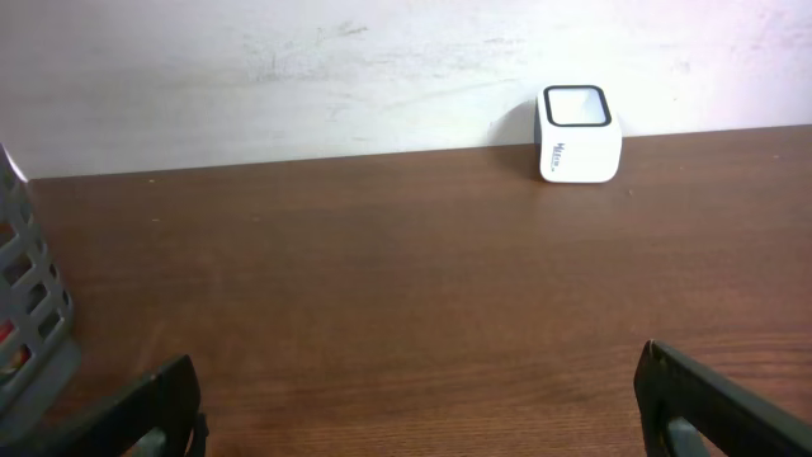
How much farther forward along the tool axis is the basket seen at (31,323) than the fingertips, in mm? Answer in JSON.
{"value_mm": 124}
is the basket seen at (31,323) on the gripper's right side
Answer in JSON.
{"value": false}
